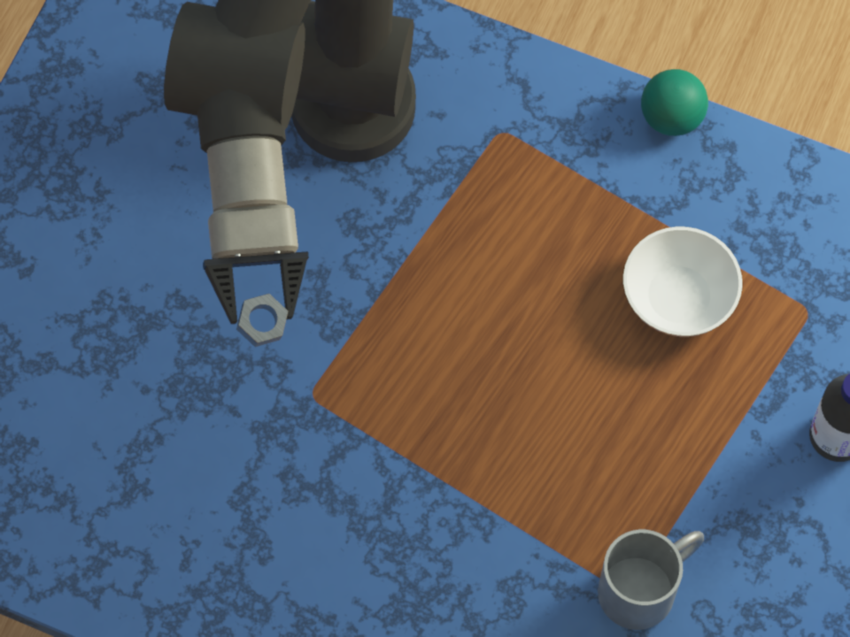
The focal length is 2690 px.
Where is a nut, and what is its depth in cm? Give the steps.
Pixel: (268, 305)
Endpoints: (255, 346), (268, 294)
Apparent size = sqrt((268 - 255)^2 + (346 - 294)^2) = 54 px
Actual size: about 4.7 cm
Depth = focal length * actual size / apparent size = 2690 * 4.7 / 54 = 234.1 cm
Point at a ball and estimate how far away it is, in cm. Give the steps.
Pixel: (674, 102)
Endpoints: (641, 102), (707, 102)
Apparent size = 707 - 641 = 66 px
Actual size: about 6.5 cm
Depth = focal length * actual size / apparent size = 2690 * 6.5 / 66 = 264.9 cm
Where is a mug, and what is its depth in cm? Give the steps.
Pixel: (643, 577)
Endpoints: (618, 623), (661, 534)
Apparent size = sqrt((661 - 618)^2 + (623 - 534)^2) = 99 px
Actual size: about 9.5 cm
Depth = focal length * actual size / apparent size = 2690 * 9.5 / 99 = 258.1 cm
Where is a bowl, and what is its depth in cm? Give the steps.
Pixel: (683, 281)
Endpoints: (624, 281), (741, 281)
Apparent size = 741 - 624 = 117 px
Actual size: about 11.2 cm
Depth = focal length * actual size / apparent size = 2690 * 11.2 / 117 = 257.5 cm
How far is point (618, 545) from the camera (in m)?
2.453
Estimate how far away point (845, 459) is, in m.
2.552
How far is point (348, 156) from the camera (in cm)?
265.7
